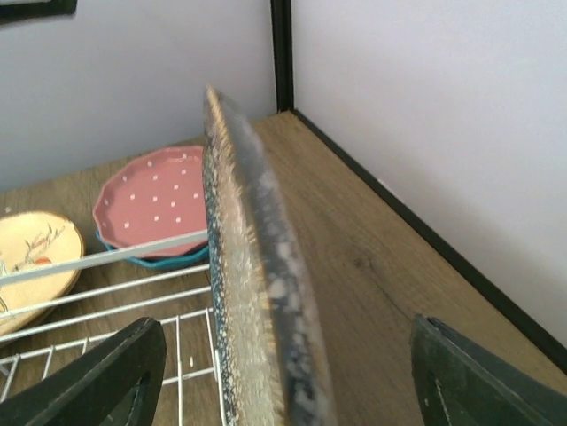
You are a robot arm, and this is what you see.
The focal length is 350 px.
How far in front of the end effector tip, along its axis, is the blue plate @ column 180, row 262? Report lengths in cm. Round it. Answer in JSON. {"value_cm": 27}
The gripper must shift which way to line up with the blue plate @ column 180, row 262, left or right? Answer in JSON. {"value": "left"}
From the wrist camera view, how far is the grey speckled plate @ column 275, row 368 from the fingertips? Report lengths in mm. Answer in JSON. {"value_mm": 32}
